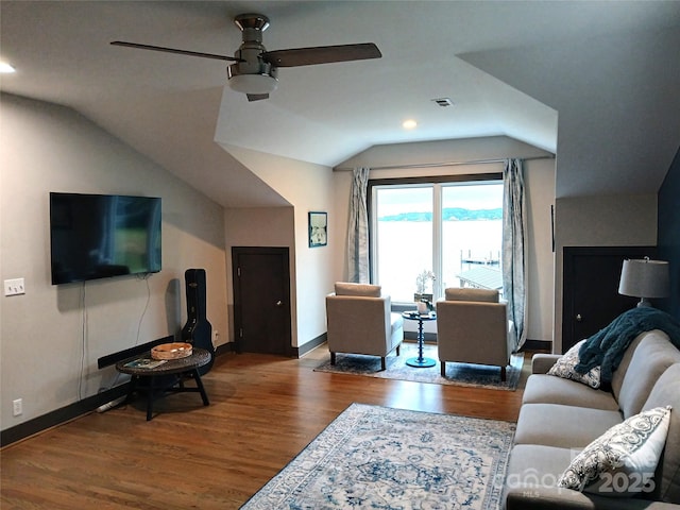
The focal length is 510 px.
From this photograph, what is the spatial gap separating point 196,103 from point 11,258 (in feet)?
5.89

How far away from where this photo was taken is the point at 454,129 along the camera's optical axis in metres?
5.77

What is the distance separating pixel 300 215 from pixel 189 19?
363 cm

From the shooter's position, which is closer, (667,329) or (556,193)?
(667,329)

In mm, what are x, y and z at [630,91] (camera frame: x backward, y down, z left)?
(-3352, -1064, -1896)

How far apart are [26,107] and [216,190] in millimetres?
2179

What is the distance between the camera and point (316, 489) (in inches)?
123

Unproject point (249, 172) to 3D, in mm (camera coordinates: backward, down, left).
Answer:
(-5234, -839, 926)

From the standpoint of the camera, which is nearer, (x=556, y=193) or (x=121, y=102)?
(x=121, y=102)

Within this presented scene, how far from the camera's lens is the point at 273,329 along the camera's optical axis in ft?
20.6

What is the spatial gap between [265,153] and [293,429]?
2862mm

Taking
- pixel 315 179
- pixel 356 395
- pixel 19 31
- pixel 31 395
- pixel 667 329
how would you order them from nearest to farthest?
pixel 19 31
pixel 667 329
pixel 31 395
pixel 356 395
pixel 315 179

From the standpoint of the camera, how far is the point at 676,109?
346cm

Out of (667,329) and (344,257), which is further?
(344,257)

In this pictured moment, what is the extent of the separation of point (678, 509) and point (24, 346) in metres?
4.17

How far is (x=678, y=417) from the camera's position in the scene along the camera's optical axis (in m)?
2.03

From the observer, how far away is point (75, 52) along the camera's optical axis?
9.87 feet

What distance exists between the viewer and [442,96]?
428cm

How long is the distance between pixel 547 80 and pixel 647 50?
58 centimetres

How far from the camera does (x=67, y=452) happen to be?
371cm

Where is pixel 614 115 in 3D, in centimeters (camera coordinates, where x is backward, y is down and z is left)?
(-364, -99, -194)

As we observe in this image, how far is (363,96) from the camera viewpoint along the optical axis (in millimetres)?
4270

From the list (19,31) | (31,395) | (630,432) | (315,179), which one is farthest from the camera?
(315,179)
